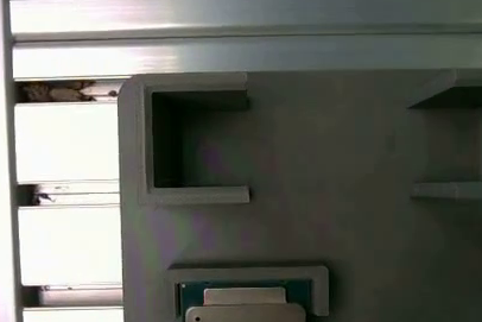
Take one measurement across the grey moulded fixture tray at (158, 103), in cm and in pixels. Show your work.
Real size: about 3.9 cm
Edges: (183, 75), (185, 204)
Size in the image = sqrt((185 - 183)^2 + (204 - 75)^2) = 129 px
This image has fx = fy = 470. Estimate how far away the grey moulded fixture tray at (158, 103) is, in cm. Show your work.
Depth = focal length * real size / size in the image = 470 * 3.9 / 129 = 14.2 cm
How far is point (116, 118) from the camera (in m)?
0.180
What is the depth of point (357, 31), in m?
0.181
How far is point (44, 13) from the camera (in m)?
0.179
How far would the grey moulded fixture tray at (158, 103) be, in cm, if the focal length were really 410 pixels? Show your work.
Depth = focal length * real size / size in the image = 410 * 3.9 / 129 = 12.4 cm
